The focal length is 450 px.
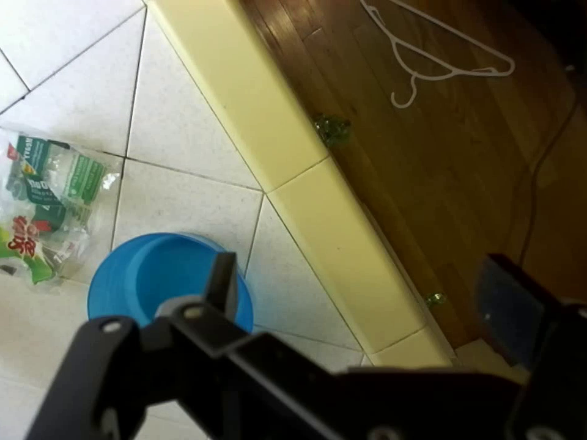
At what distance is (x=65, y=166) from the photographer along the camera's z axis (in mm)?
325

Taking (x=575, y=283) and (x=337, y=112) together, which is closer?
(x=337, y=112)

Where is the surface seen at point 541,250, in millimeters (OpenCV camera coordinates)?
(673, 84, 1261)

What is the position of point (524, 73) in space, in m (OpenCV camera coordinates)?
(0.571, -0.363, 1.146)

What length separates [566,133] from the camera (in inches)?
46.40

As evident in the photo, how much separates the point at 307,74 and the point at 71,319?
0.946 meters

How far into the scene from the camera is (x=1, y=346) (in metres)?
0.376

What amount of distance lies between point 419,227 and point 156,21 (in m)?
1.054

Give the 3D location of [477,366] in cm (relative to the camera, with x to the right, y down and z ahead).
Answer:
(51.0, 41.0, 127.8)

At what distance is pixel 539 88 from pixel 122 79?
3.718 feet

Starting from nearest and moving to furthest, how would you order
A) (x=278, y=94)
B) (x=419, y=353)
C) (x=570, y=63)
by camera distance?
(x=278, y=94) < (x=419, y=353) < (x=570, y=63)

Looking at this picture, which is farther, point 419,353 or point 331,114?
point 331,114

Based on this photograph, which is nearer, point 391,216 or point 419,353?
point 419,353

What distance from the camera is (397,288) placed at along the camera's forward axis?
0.350m

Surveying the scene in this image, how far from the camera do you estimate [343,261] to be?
346 mm

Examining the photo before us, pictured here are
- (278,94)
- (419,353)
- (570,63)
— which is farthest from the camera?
(570,63)

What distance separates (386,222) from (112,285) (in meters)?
0.996

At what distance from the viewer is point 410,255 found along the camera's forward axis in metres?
1.277

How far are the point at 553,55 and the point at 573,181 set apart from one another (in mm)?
324

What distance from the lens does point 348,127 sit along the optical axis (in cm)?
119.2

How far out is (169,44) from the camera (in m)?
0.314

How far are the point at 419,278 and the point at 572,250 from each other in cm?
40.9

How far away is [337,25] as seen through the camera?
1.138 m
